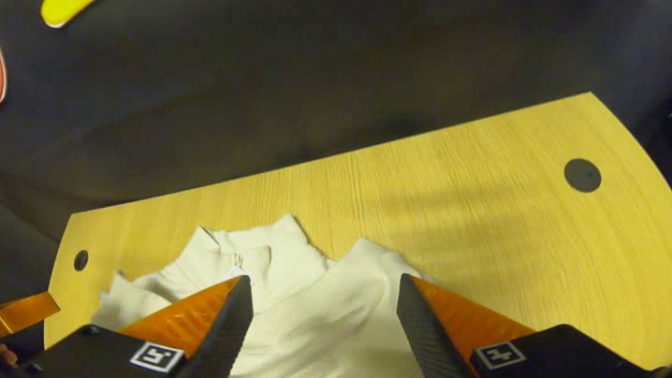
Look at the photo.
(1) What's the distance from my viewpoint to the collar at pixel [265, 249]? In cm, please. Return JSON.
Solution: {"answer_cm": 36.7}
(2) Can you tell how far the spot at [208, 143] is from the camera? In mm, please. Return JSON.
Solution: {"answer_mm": 404}
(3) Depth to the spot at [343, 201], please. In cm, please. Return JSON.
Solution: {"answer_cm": 40.0}
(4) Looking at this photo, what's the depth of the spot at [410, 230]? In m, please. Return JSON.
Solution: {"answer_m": 0.348}
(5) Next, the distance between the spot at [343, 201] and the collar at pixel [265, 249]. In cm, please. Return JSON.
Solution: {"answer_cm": 12.5}
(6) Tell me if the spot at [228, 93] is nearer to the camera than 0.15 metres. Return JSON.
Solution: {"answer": false}
